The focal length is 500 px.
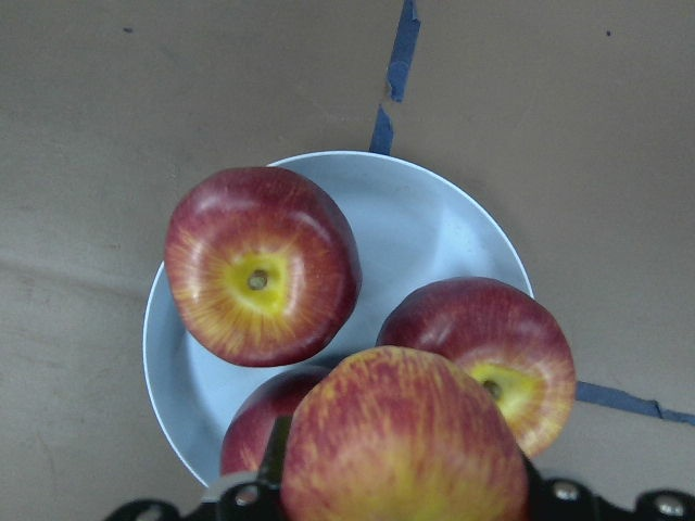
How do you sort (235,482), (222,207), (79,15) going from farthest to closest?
(79,15) → (222,207) → (235,482)

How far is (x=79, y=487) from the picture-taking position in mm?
258

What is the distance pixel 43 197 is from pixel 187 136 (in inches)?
2.96

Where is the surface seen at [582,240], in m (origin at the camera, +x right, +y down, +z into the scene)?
(0.117, -0.011, 0.251)

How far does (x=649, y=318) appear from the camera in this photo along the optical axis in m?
0.26

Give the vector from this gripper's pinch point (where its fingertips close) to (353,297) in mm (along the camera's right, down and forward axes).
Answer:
(-11, -44, 29)

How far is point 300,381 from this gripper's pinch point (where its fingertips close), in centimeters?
6.7

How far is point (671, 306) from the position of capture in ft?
0.84

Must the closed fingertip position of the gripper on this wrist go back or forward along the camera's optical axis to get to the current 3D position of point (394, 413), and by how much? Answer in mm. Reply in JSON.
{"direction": "back", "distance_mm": 40}

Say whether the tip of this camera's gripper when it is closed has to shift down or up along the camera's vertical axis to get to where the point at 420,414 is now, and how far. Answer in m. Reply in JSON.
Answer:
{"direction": "up", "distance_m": 0.022}

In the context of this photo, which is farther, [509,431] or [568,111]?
[568,111]

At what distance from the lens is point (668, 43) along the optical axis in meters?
0.24

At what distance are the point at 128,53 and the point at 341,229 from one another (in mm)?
140

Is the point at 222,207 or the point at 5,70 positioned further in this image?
the point at 5,70

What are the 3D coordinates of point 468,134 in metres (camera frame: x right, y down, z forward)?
(0.058, -0.062, 0.243)

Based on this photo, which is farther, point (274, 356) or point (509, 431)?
point (274, 356)

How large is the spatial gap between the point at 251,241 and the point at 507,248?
0.392ft

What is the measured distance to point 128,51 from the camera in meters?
0.23

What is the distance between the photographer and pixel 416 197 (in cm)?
23.5

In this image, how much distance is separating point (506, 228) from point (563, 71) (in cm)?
8.0

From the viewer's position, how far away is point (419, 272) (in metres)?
0.24

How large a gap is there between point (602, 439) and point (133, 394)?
9.59 inches

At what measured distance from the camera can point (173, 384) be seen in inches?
9.46

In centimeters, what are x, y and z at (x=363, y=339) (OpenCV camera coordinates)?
(0.7, 3.8, 24.8)

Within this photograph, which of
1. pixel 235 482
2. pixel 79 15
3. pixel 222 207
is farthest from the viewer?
pixel 79 15

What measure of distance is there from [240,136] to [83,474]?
0.624 feet

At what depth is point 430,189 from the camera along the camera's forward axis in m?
0.23
